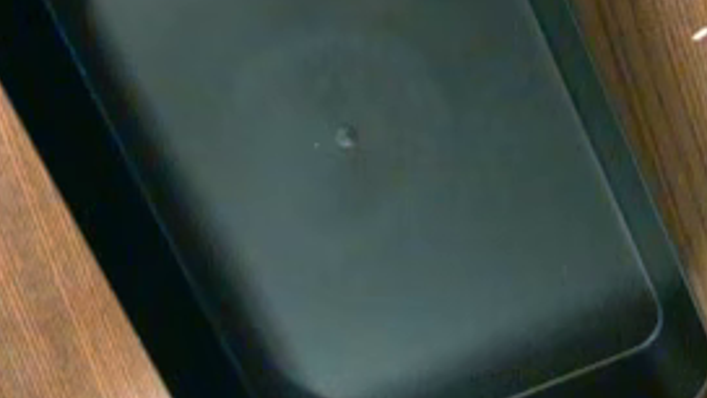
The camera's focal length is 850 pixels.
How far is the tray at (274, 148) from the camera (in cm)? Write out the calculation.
True size ≈ 19.3 cm
Edge pixels: (83, 232), (572, 19)
Size in the image = √((572 − 83)² + (232 − 19)²) = 533 px
Depth = focal length × true size ÷ size in the image = 850 × 19.3 ÷ 533 = 30.8 cm
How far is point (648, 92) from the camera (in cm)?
31.7
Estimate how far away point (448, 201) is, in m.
0.33
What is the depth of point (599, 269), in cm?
33.0
